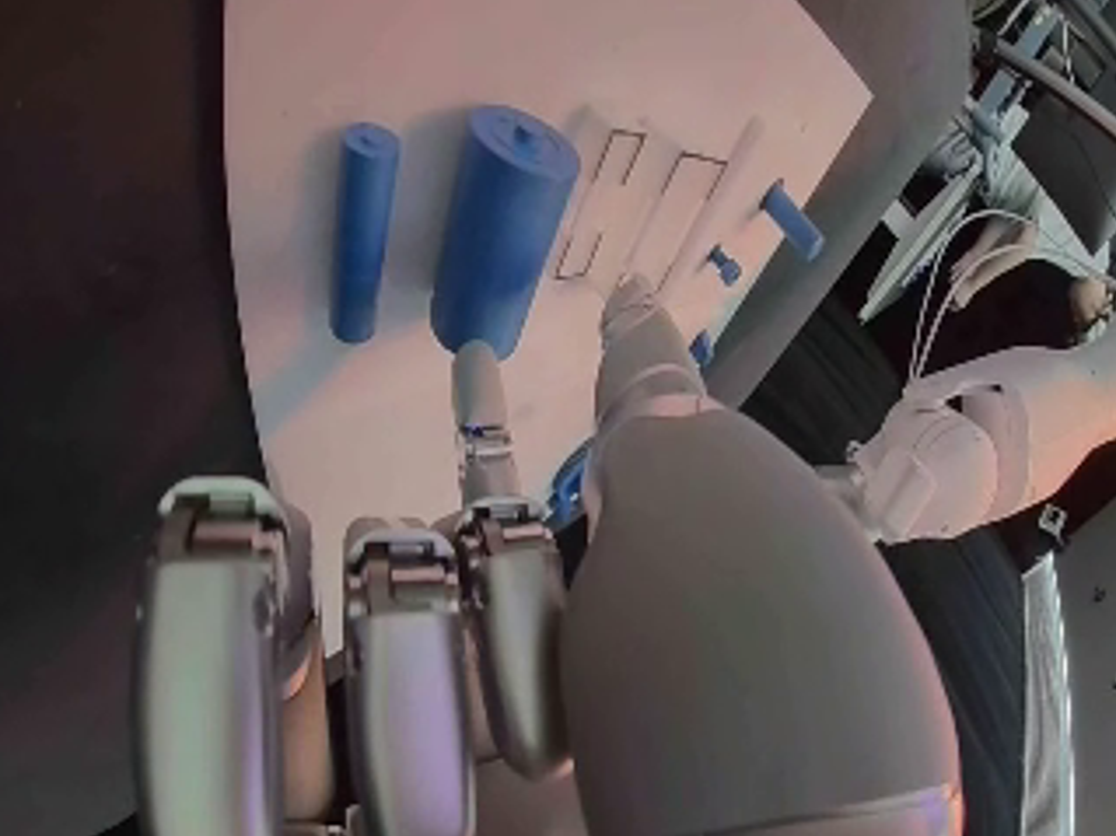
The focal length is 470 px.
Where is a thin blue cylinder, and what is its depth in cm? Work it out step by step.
Location: (372, 229)
Edges: (354, 344), (371, 125)
Size in the image = √((371 - 354)² + (344 - 125)²) = 220 px
Real size ≈ 5.1 cm
Depth = focal length · real size / size in the image = 470 · 5.1 / 220 = 10.9 cm
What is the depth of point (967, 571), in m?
1.786
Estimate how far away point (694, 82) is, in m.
0.162
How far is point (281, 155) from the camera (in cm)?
8.9
